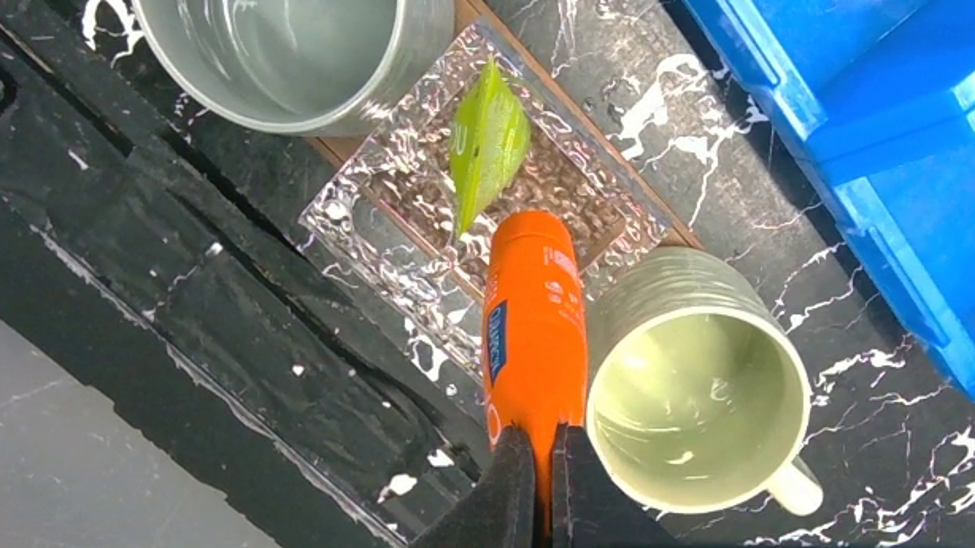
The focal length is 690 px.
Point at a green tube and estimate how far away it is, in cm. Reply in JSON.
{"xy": [486, 142], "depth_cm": 18.2}
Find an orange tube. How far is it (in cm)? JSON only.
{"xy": [534, 332], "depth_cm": 16.5}
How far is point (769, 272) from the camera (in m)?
0.374
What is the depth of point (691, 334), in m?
0.354
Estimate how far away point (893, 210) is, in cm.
36.1
